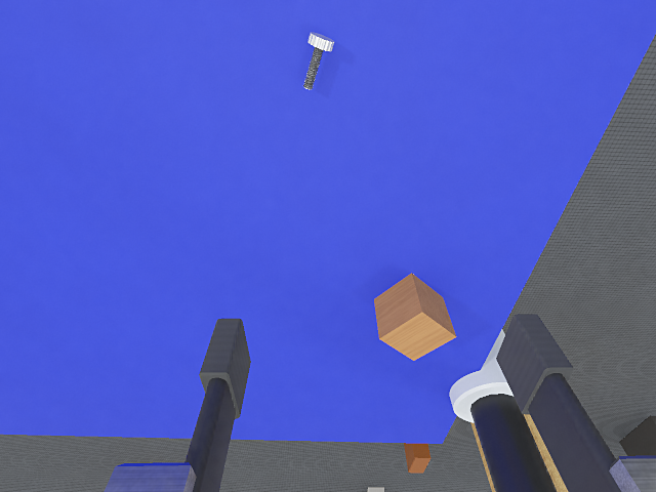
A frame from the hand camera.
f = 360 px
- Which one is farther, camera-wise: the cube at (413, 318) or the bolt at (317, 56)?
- The cube
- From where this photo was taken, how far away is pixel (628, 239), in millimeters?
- 1269 millimeters
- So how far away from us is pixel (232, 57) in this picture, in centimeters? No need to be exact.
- 21 centimeters
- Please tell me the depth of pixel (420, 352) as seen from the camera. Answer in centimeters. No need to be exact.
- 31 centimeters
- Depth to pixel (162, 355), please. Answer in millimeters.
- 390 millimeters
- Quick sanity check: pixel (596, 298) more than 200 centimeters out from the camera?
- No
